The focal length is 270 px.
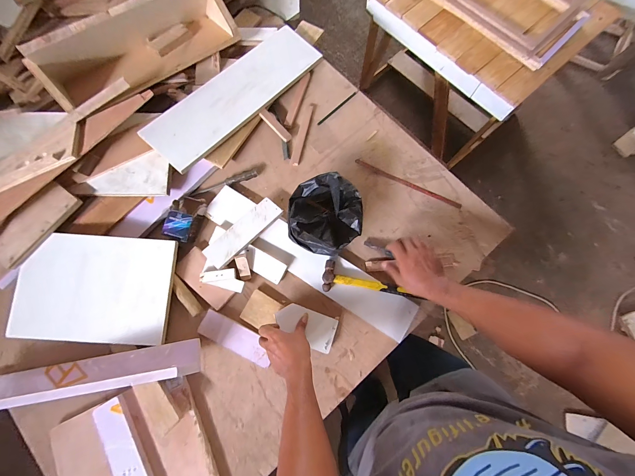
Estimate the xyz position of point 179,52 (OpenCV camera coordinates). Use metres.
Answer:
(-0.405, -0.548, 0.803)

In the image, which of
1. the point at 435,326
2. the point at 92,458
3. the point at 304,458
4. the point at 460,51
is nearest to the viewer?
the point at 304,458

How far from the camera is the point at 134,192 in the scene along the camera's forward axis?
0.709 metres

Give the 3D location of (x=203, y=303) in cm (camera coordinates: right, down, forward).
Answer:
(-28.4, 16.2, 67.7)

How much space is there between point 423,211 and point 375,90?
1505 millimetres

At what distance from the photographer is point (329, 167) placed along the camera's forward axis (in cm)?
80.3

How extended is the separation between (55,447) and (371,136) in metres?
1.088

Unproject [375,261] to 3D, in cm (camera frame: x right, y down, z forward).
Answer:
(15.1, 6.1, 70.9)

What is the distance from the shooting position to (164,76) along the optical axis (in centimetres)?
72.5

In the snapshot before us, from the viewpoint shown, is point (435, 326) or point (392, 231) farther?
point (435, 326)

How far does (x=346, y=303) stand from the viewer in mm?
665

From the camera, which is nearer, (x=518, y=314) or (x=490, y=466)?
(x=490, y=466)

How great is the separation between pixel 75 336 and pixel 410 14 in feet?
5.181

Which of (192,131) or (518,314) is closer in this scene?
(518,314)

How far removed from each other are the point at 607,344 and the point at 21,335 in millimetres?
1079

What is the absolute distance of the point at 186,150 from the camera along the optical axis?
2.336ft

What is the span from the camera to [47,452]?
0.601 m

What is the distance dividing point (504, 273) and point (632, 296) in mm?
553

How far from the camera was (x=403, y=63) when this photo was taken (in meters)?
1.675

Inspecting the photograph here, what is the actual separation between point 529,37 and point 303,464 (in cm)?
148.4

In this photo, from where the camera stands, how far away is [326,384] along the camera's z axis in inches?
25.36

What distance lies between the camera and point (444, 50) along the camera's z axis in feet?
3.480

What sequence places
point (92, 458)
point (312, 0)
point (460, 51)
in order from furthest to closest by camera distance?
point (312, 0) > point (460, 51) > point (92, 458)
